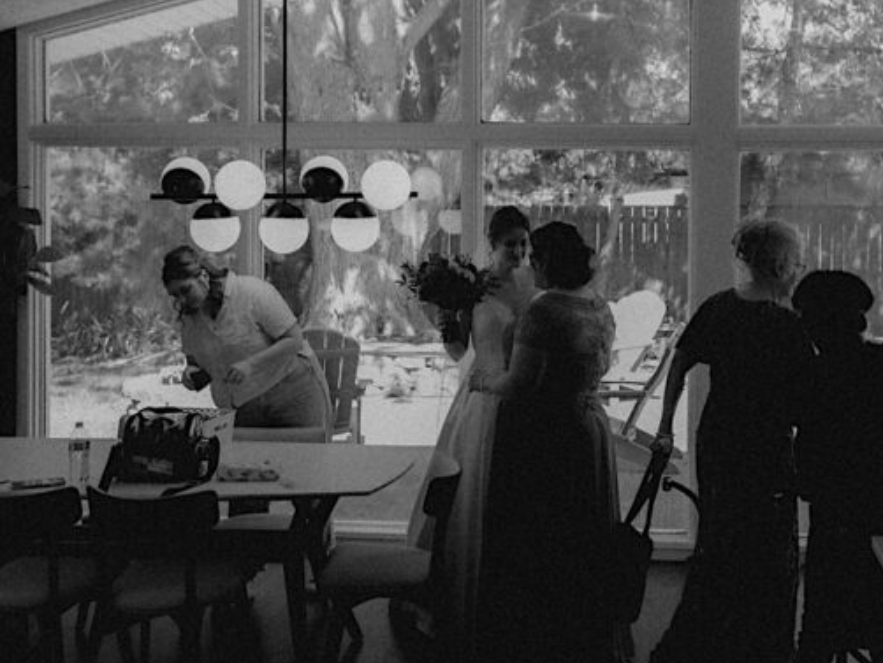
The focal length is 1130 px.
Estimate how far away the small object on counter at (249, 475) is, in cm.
421.1
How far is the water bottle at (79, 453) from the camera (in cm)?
432.8
